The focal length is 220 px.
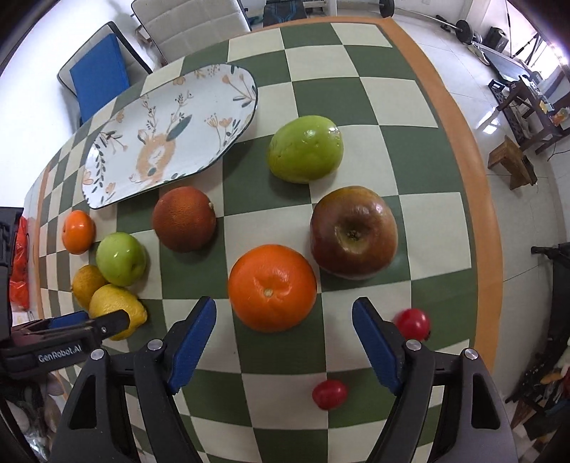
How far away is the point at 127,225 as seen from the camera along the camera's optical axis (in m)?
0.21

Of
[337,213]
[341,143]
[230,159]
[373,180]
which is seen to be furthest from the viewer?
[230,159]

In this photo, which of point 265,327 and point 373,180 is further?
point 373,180

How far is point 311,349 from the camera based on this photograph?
0.562ft

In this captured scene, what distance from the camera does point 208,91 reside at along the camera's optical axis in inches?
7.99

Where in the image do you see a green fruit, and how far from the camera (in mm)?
(306, 148), 144 mm

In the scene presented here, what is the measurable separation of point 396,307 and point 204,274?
6.80 inches

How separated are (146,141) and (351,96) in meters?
0.24

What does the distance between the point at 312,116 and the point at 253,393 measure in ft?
0.81

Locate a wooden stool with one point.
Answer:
[511, 162]

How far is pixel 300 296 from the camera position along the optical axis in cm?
13.7

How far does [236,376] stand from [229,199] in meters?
0.17

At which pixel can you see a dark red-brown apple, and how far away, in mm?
(354, 237), 126 mm

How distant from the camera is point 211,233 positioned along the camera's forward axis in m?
0.18

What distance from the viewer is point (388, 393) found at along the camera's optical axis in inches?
6.06

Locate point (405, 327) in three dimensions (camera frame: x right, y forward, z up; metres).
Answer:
(0.096, 0.144, -0.068)

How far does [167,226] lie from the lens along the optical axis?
150mm

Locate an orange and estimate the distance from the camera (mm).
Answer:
(273, 288), 135 mm

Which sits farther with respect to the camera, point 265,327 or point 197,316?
point 265,327

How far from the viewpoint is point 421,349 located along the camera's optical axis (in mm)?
60

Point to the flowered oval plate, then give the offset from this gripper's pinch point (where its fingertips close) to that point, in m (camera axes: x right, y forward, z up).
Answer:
(199, 107), offset (-0.097, 0.075, 0.190)

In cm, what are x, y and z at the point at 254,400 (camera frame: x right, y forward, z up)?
(-2.8, 17.4, -15.6)
